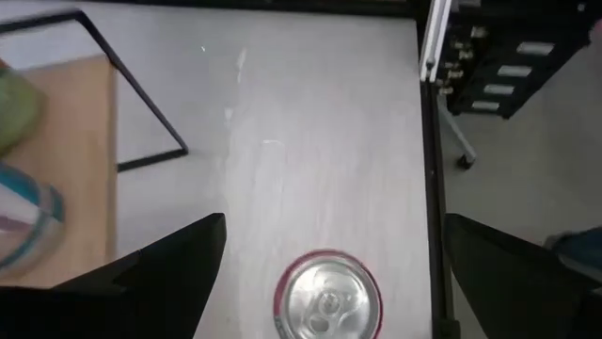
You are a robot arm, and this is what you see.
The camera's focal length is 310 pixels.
<question>Check whether the end effector's approach axis comes within 3.8 centimetres of the red can at (328,302).</question>
<answer>no</answer>
<question>tcp to the red can at (328,302) along the approach axis, how far
Use centimetres. Roughly is fine.</question>
<answer>4 centimetres ahead.</answer>
